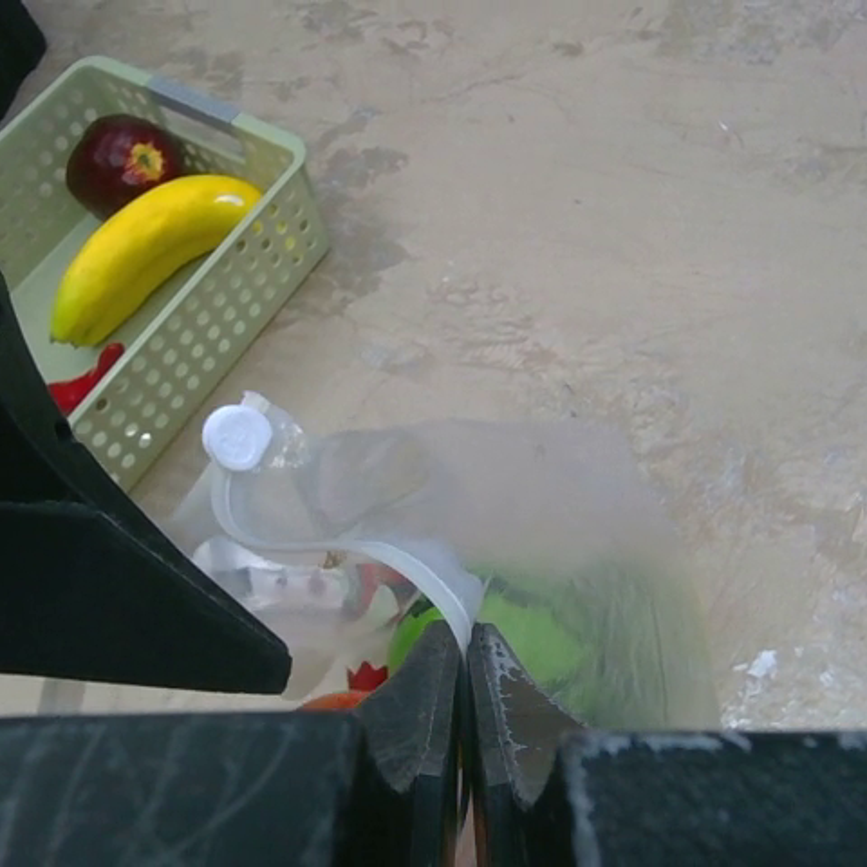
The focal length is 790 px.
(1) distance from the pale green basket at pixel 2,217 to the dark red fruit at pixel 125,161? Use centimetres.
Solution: 10.4 cm.
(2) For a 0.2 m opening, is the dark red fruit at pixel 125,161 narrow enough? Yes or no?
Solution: Yes.
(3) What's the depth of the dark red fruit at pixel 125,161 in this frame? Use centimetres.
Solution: 49.4 cm.
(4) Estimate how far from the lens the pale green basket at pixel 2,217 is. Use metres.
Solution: 0.523 m.
